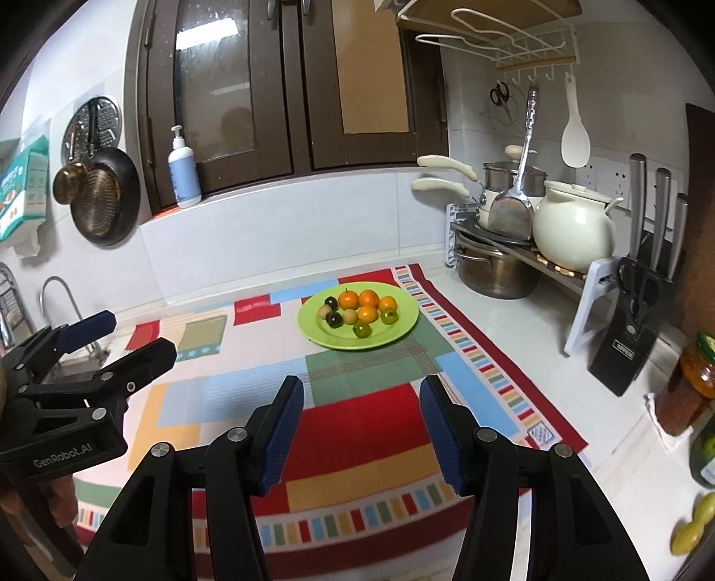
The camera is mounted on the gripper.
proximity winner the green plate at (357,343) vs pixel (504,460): Pixel (504,460)
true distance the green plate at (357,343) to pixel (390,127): 52.7 centimetres
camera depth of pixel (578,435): 24.2 centimetres
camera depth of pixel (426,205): 61.8 centimetres
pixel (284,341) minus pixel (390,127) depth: -10.2 centimetres
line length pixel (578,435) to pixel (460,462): 32.6 centimetres
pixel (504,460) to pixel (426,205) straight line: 63.6 centimetres
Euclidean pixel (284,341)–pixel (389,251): 33.4 centimetres
